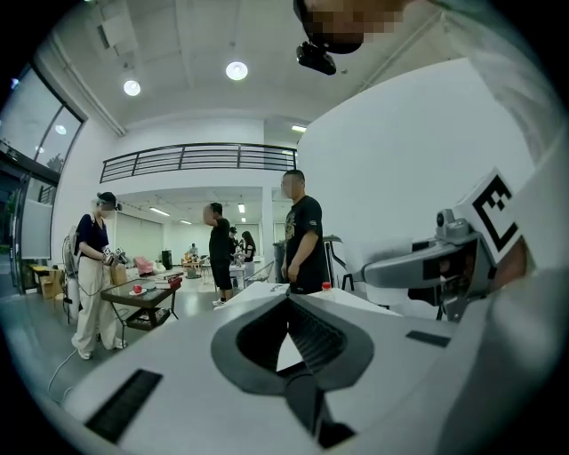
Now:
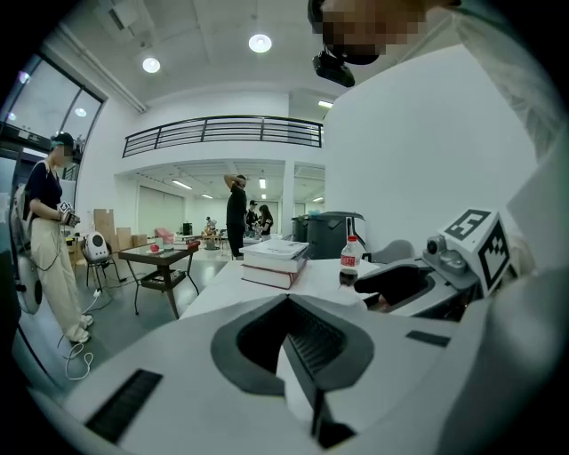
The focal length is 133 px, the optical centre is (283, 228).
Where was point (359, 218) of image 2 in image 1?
[337, 241]
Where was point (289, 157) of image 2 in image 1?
[266, 183]
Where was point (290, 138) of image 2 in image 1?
[266, 164]
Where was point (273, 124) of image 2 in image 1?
[249, 151]
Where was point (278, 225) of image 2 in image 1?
[260, 248]
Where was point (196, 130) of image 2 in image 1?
[173, 157]
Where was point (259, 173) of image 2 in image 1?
[237, 199]
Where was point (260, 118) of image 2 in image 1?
[237, 145]
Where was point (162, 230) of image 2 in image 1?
[140, 259]
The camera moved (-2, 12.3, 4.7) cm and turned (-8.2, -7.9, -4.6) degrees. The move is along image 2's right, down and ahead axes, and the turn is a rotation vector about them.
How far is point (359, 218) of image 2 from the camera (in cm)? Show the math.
Same point in image 1: (337, 241)
Lens distortion: too large to triangulate
Estimated depth ≈ 147.2 cm
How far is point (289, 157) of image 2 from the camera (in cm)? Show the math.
Same point in image 1: (266, 183)
Lens distortion: small
Without the rotation = (266, 183) rotated by (8.2, 7.9, 4.6) degrees = (289, 160)
Parallax in y = 160 − 157 = 3 px, too small to triangulate
Estimated depth ≈ 288.1 cm
